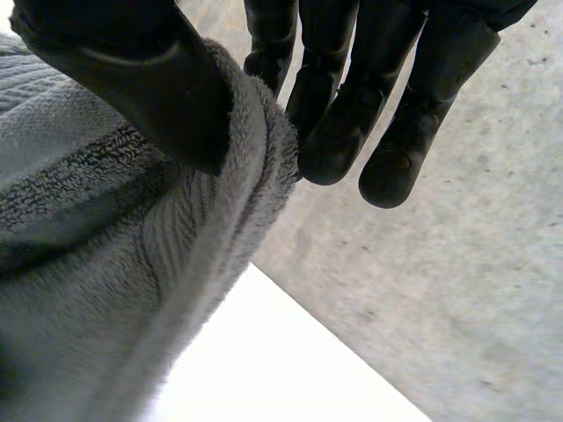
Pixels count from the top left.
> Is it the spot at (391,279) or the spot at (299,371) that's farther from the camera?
Probably the spot at (391,279).
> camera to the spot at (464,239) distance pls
22.4 in from the camera.
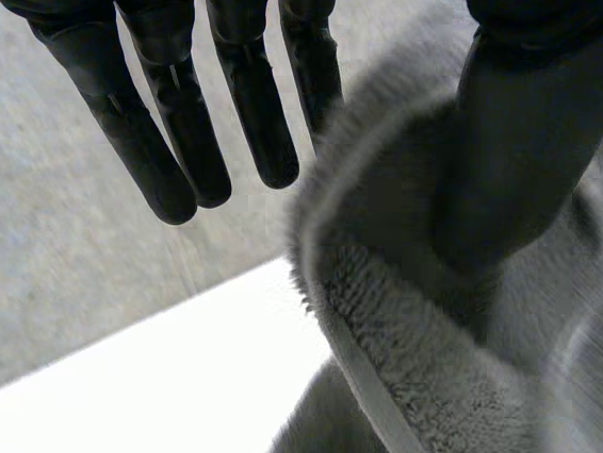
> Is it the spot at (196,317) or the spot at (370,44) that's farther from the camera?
Probably the spot at (370,44).
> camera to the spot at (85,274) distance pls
23.8 in from the camera.
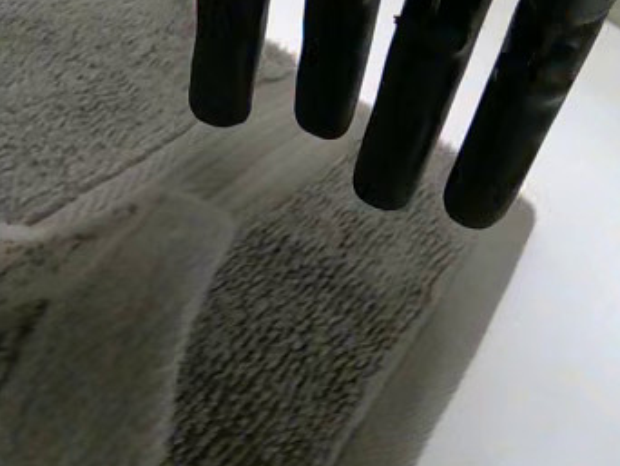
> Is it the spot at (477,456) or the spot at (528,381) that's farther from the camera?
Probably the spot at (528,381).
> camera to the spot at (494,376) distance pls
7.7 in from the camera.
